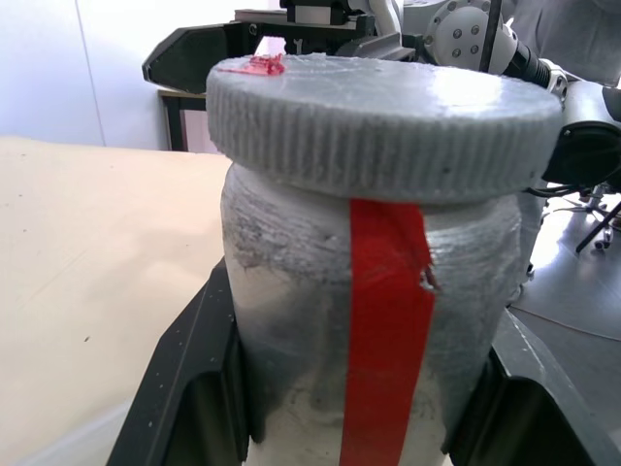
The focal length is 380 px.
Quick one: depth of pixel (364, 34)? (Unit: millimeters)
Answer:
180 mm.
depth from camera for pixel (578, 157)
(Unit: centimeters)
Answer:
29.0 cm.
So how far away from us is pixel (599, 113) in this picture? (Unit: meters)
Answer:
0.281 m.
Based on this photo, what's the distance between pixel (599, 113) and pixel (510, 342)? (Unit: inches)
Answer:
11.9 in.
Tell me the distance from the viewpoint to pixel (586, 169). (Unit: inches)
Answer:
11.6 in.
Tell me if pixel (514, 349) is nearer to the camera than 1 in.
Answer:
No.
